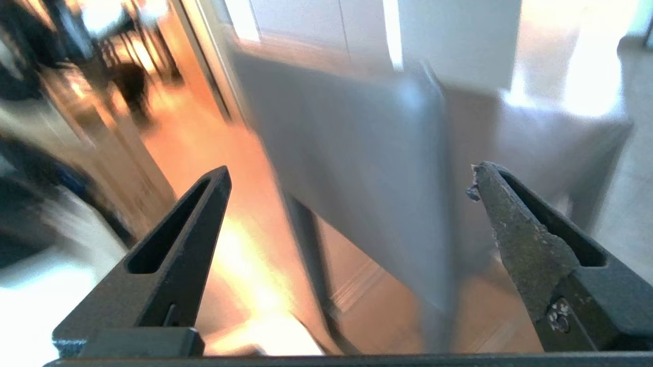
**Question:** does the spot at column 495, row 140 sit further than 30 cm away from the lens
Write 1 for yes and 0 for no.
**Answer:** 1

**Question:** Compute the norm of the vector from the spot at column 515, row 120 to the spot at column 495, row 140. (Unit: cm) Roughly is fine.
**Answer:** 6 cm.

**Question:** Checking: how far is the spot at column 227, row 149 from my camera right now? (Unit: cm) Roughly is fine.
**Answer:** 174 cm.

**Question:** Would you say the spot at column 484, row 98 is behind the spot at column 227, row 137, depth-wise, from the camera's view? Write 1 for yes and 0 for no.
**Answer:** 0

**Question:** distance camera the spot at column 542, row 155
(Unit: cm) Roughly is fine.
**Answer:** 43 cm.

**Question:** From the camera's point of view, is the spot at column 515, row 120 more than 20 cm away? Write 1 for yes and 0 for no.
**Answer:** 1

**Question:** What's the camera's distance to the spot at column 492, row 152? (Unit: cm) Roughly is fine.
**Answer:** 45 cm.

